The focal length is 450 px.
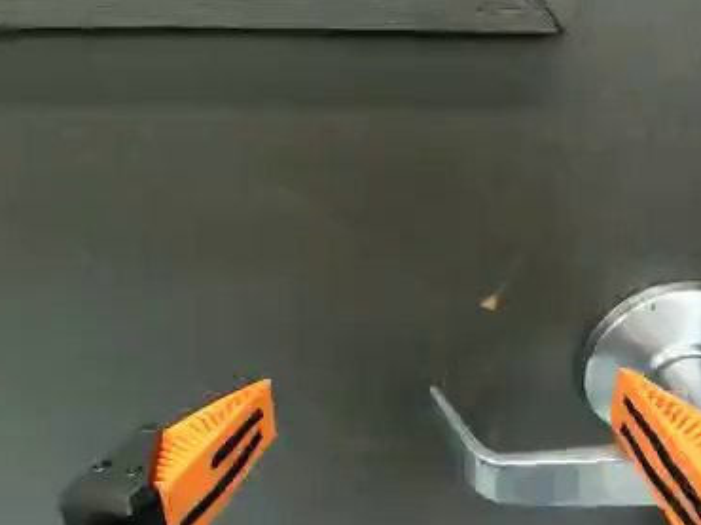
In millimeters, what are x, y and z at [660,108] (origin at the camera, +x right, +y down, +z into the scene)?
(124, -62, 166)

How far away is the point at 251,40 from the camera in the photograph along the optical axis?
187mm

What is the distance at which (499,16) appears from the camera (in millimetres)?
159

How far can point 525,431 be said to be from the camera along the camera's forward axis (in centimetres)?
22.8

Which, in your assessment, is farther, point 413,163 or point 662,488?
point 413,163

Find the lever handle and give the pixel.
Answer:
(548, 480)

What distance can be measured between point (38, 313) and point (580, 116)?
267mm

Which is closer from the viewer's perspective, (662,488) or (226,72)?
(662,488)

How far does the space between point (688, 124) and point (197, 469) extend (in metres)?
0.219

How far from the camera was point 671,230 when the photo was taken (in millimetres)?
180

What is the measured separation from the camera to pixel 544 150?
180 millimetres

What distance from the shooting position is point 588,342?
0.667 feet

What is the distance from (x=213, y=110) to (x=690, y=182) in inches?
7.93

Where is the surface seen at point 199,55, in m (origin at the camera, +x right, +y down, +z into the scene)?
(-0.056, -0.079, 0.192)

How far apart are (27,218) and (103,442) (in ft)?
0.413

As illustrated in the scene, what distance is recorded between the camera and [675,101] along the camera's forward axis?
16.4 cm

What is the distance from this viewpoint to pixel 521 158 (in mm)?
182
